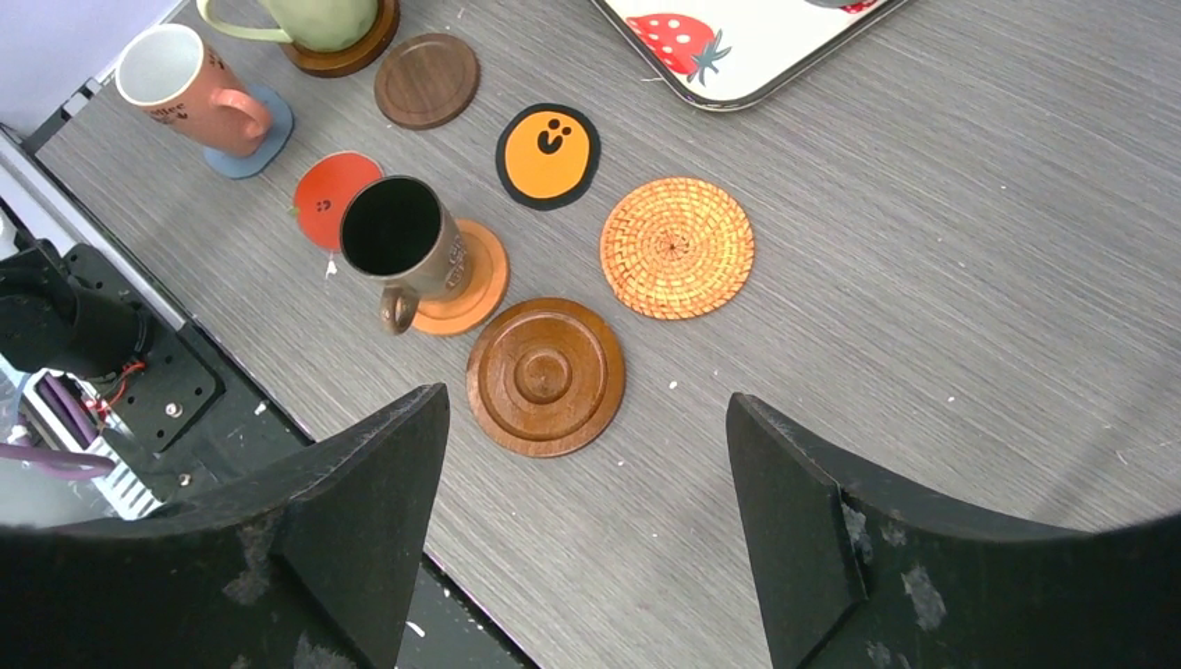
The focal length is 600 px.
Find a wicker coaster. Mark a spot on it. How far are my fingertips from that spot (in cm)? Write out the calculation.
Where the fingertips would meet: at (581, 405), depth: about 14.9 cm
Wicker coaster: at (678, 237), depth: about 42.4 cm
Forward = object depth - fingertip depth = 42.4 - 14.9 = 27.5 cm
Right of the fingertips: about 6.3 cm
Down from the fingertips: about -8.7 cm
Total distance = sqrt(forward^2 + right^2 + down^2) = sqrt(27.5^2 + 6.3^2 + (-8.7)^2) = 29.5 cm
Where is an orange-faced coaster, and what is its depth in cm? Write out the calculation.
Location: (346, 170)
Edge pixels: (307, 236), (355, 152)
Size in pixels = sqrt((355 - 307)^2 + (236 - 152)^2) = 97 px
True size: about 7.8 cm
Distance from the camera = focal length * true size / size in pixels = 600 * 7.8 / 97 = 48.2 cm
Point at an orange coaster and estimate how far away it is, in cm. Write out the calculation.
Location: (444, 319)
Edge pixels: (446, 335), (492, 233)
Size in pixels = sqrt((492 - 446)^2 + (335 - 233)^2) = 112 px
True size: about 8.2 cm
Distance from the camera = focal length * true size / size in pixels = 600 * 8.2 / 112 = 43.9 cm
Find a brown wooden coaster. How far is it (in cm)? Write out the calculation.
Location: (548, 372)
Edge pixels: (546, 298), (546, 456)
Size in pixels = 456 - 298 = 158 px
True size: about 10.7 cm
Distance from the camera = focal length * true size / size in pixels = 600 * 10.7 / 158 = 40.6 cm
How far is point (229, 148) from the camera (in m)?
0.484
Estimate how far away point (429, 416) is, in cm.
13.5
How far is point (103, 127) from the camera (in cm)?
54.1
